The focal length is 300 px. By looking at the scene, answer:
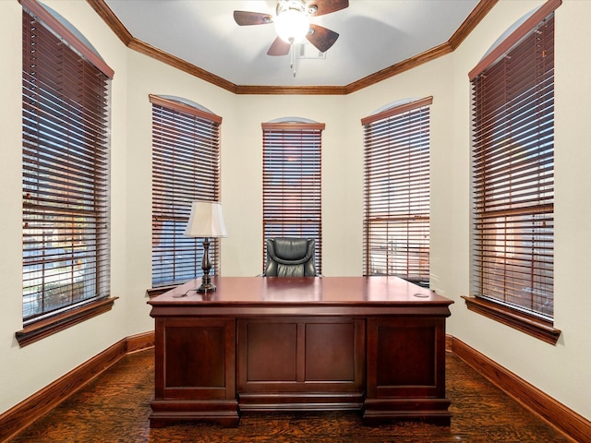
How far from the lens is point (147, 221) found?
3.09m

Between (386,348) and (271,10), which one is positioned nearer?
(386,348)

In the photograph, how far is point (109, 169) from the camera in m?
2.74

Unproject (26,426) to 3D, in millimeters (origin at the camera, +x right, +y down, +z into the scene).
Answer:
(-1642, 1254, 1839)

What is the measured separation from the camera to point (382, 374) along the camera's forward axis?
1919 millimetres

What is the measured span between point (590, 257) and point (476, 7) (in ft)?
7.16

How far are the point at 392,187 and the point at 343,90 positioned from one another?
4.75ft

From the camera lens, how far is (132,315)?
297 centimetres

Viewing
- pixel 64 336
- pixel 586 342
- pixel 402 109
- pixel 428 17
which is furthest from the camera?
pixel 402 109

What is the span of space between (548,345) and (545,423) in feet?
1.55

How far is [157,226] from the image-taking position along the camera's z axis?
3.20 meters

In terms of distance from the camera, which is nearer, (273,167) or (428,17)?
(428,17)

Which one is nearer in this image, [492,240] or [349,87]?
[492,240]

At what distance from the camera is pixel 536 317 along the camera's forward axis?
6.65 feet

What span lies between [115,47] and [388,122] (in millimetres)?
2925

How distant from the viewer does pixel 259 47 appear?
10.2ft

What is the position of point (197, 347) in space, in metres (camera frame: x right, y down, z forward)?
(-0.62, 0.80, 1.90)

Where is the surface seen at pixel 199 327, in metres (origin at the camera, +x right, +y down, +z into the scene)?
(-0.61, 0.67, 1.90)

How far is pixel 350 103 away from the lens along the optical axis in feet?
12.9

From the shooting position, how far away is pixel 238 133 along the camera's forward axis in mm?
3957

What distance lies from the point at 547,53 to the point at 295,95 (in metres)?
2.61

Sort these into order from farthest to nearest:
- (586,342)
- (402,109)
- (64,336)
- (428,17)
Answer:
1. (402,109)
2. (428,17)
3. (64,336)
4. (586,342)

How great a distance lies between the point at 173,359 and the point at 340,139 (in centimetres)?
314
